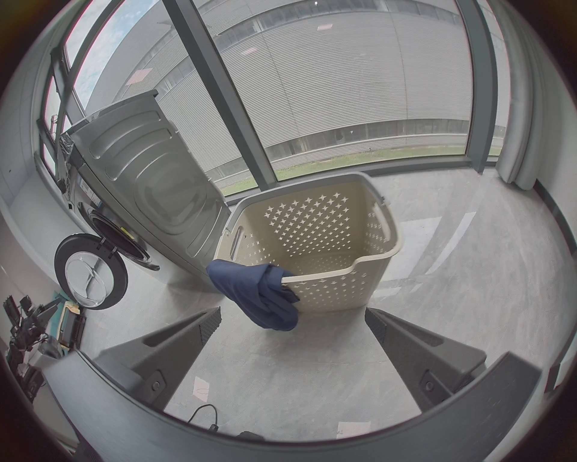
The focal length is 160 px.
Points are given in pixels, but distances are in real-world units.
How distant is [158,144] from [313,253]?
2.366ft

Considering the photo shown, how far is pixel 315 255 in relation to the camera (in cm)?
63.9

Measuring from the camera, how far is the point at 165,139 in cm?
42.4

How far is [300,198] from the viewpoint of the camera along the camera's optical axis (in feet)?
1.44

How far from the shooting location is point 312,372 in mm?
372

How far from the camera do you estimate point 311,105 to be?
2.250 feet

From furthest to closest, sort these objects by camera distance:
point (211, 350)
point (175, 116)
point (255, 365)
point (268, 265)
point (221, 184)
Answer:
point (221, 184) > point (175, 116) > point (211, 350) > point (255, 365) > point (268, 265)

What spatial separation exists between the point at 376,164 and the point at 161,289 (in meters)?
1.64

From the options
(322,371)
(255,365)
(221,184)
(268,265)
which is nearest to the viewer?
(268,265)

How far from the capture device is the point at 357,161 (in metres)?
0.90

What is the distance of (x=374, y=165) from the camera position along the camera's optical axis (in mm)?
865

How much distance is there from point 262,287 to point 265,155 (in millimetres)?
879

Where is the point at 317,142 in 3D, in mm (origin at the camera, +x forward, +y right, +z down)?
(845, 169, -524)

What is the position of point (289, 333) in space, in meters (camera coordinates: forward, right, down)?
(0.481, 0.001, 0.355)

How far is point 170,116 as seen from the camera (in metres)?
0.71

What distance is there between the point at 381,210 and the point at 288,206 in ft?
0.85

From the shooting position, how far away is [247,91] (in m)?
0.64

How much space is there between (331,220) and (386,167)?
2.222ft

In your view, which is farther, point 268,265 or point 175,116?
point 175,116

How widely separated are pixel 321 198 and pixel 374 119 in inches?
27.67

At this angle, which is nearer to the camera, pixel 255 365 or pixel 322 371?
pixel 322 371

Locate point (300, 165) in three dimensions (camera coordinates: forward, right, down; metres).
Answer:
(0.974, 0.077, -0.421)

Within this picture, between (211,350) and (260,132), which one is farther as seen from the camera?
(260,132)
